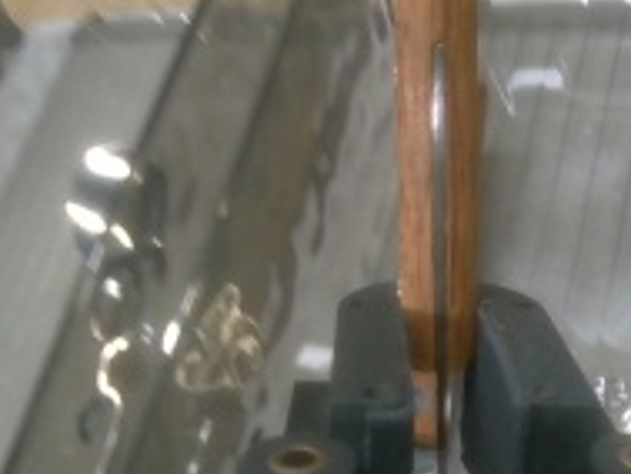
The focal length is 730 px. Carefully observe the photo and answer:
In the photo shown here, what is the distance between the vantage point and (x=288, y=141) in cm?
18.1

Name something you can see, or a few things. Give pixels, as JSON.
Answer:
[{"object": "wood handle", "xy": [422, 95]}]

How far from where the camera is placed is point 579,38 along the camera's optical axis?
0.752 feet

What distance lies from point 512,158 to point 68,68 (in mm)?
210

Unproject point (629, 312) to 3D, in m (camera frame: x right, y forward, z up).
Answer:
(0.082, 0.183, -0.020)

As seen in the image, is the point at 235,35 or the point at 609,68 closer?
the point at 235,35

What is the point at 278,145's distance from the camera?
177mm

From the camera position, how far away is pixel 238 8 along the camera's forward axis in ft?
0.655

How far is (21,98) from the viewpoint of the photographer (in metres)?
0.330

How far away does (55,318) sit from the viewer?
0.271 m

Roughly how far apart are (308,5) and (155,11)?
158mm

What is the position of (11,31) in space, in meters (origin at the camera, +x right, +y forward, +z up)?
(-0.131, 0.334, 0.089)

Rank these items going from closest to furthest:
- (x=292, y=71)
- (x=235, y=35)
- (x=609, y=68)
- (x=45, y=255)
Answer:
(x=292, y=71) → (x=235, y=35) → (x=609, y=68) → (x=45, y=255)

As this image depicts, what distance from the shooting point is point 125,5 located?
1.062 ft

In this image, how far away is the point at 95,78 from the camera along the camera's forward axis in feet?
1.065

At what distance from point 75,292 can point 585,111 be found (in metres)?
0.188

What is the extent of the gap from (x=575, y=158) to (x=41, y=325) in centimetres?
19.6

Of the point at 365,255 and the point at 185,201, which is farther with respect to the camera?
the point at 365,255
